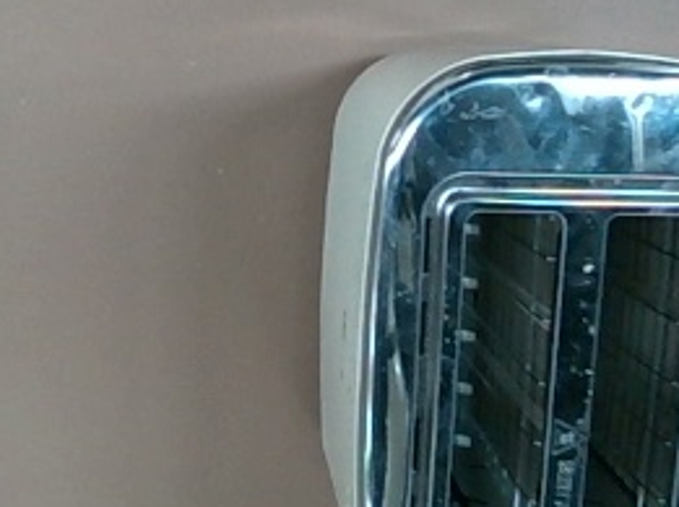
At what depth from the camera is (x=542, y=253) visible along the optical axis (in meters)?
0.39

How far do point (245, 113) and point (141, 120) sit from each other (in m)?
0.06

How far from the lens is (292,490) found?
57.5 centimetres

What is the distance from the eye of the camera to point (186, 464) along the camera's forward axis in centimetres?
56.4

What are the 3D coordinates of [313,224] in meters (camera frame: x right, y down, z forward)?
(-0.015, -0.016, 0.543)

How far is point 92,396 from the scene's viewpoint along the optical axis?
0.55 metres

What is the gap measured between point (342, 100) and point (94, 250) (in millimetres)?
154

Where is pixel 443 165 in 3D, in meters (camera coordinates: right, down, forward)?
(0.036, -0.032, 0.361)

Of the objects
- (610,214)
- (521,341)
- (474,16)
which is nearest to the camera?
(610,214)

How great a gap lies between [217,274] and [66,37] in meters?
0.15

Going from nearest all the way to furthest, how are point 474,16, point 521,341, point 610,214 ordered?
point 610,214, point 521,341, point 474,16

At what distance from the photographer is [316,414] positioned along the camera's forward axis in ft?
1.86

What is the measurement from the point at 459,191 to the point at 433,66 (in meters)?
0.06

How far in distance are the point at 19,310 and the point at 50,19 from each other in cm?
15.7

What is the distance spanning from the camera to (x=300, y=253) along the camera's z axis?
54.6 cm

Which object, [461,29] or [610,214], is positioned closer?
[610,214]

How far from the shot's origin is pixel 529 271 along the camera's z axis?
1.317ft

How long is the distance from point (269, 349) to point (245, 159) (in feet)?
0.35

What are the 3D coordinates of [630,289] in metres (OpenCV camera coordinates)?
(0.121, 0.015, 0.436)

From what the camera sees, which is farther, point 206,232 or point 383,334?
point 206,232

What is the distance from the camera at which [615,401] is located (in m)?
0.45

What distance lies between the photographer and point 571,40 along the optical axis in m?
0.54

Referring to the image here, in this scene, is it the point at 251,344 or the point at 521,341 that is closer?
the point at 521,341
